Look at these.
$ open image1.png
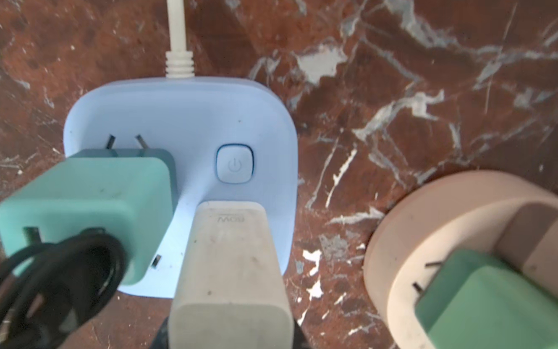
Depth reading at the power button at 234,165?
~4 inches

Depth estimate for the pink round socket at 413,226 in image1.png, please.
~6 inches

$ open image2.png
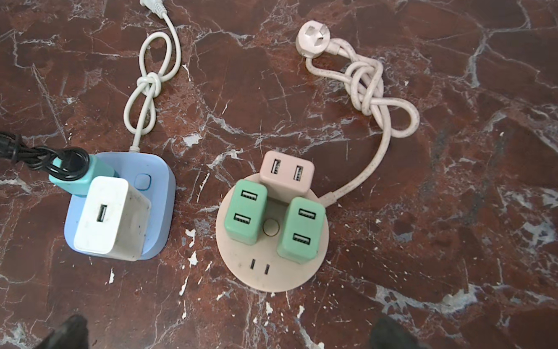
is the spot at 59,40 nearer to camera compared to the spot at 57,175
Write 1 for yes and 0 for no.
0

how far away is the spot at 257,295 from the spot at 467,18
~16 inches

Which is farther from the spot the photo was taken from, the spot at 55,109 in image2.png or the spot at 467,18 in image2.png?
the spot at 467,18 in image2.png

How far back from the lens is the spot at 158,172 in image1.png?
~4 inches

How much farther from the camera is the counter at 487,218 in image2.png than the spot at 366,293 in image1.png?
5 inches

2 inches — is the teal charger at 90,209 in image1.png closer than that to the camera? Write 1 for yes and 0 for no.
0

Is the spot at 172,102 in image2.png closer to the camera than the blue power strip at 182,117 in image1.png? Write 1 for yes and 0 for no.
0

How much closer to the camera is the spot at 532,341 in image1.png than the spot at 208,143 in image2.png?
8 inches

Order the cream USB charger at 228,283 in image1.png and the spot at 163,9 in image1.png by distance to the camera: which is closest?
the cream USB charger at 228,283 in image1.png

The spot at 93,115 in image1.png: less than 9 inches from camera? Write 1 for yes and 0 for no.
1

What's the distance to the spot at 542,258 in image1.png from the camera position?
~5 inches

